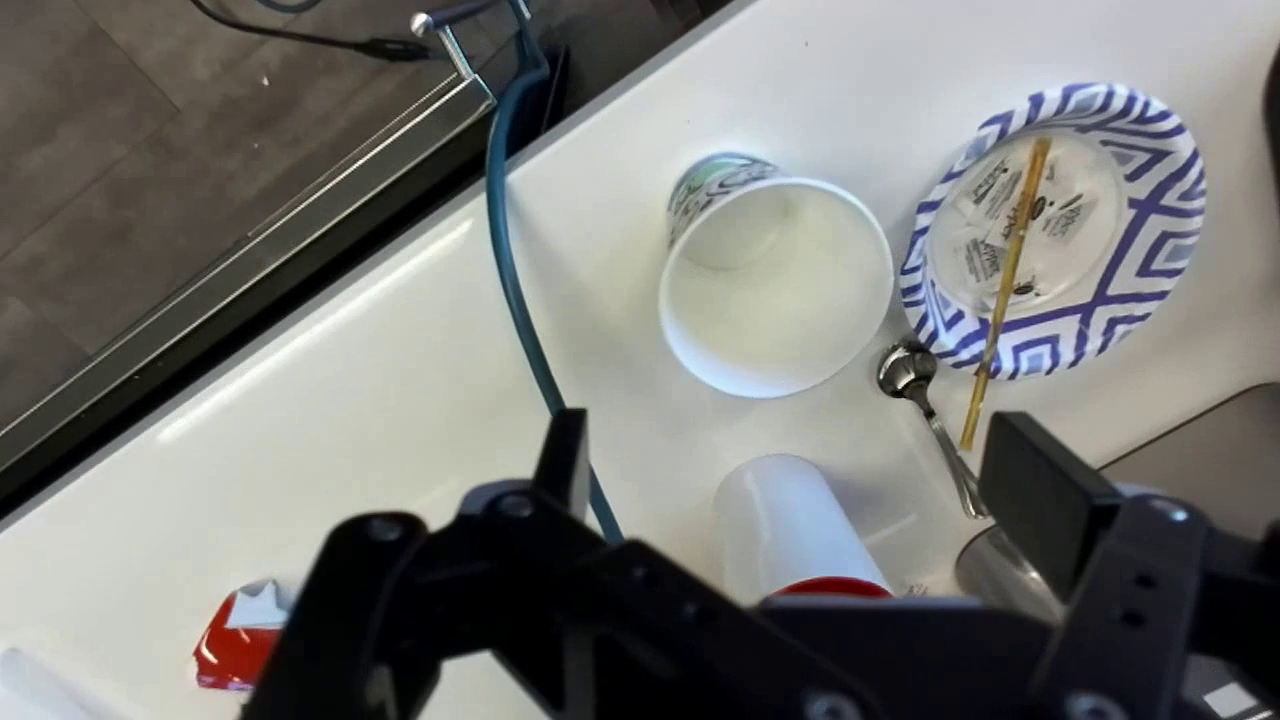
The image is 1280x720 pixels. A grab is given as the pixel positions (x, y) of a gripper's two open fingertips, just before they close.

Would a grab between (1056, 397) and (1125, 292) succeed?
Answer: No

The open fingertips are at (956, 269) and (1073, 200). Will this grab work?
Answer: Yes

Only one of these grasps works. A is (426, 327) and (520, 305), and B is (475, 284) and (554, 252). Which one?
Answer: B

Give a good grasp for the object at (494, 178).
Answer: [[487, 285], [546, 270]]

